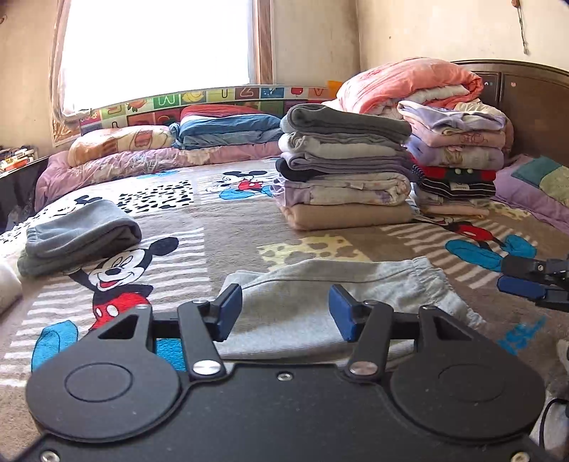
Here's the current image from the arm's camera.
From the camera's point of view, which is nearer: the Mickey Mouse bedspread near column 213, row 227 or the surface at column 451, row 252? That would be the surface at column 451, row 252.
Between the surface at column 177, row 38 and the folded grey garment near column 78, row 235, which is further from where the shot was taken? The surface at column 177, row 38 is deeper.
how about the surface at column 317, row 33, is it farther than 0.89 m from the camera yep
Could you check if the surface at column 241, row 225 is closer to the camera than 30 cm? nope
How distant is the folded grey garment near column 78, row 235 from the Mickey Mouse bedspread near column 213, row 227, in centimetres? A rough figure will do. The distance is about 27 cm.
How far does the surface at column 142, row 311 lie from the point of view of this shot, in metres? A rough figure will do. Depth: 0.08 m.
